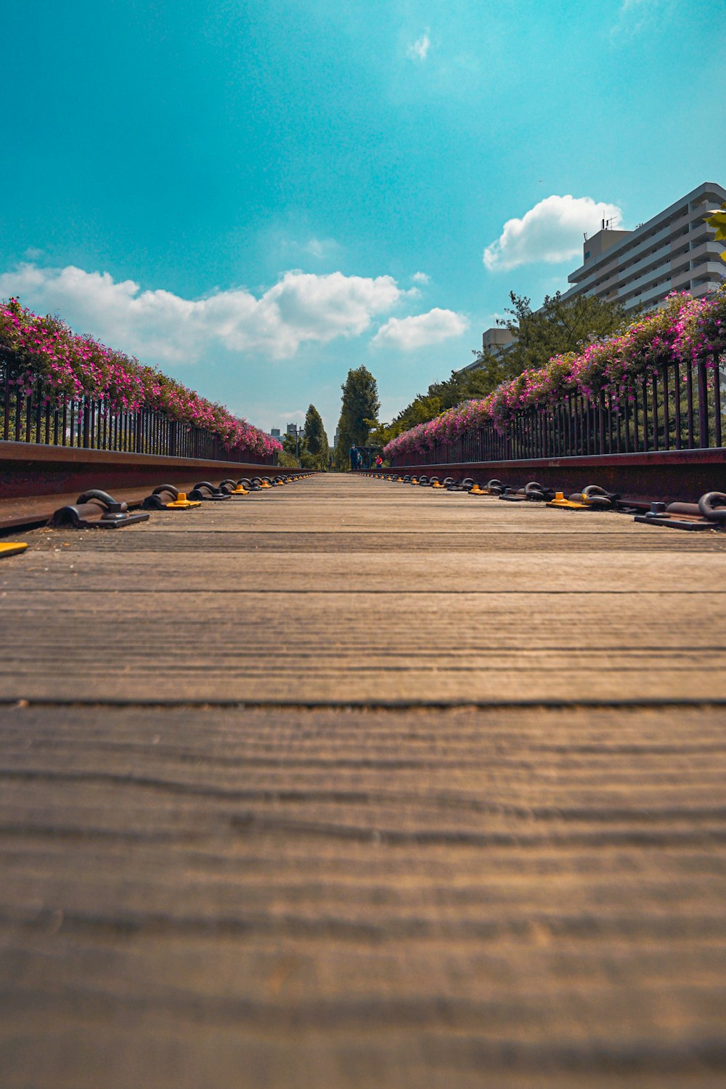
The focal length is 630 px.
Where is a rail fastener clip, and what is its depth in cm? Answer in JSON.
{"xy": [96, 513], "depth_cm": 122.2}
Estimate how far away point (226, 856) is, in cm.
78.8
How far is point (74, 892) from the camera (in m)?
0.781
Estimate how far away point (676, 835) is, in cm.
79.4
